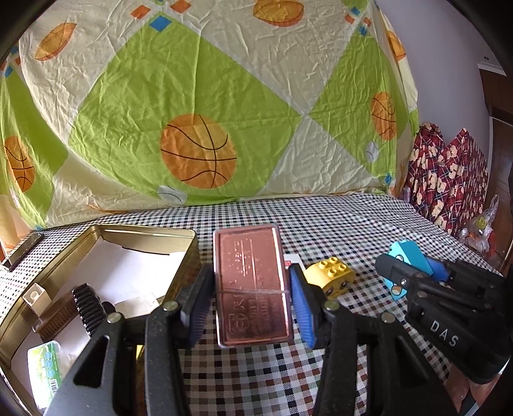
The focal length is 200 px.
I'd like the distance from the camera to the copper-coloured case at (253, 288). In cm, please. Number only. 10.3
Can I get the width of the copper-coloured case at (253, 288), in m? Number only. 0.040
